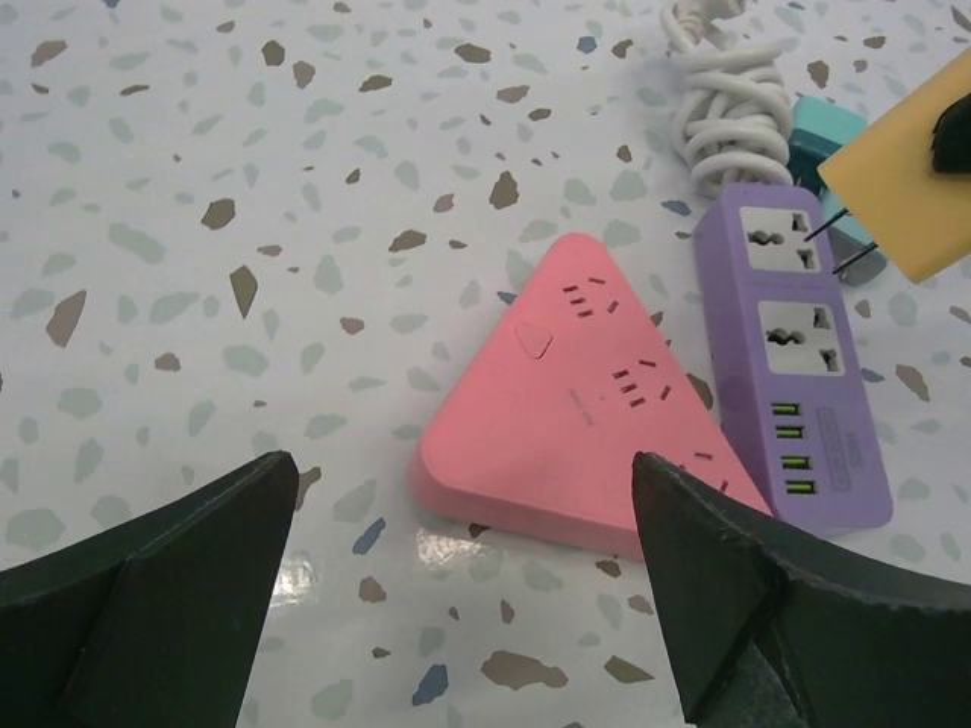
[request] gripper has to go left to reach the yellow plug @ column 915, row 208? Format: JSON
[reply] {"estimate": false}
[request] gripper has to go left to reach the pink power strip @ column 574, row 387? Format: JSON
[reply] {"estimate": false}
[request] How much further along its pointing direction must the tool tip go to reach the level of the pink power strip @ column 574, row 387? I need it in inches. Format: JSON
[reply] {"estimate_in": 2.5}
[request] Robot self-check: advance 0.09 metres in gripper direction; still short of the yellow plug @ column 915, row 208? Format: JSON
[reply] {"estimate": false}
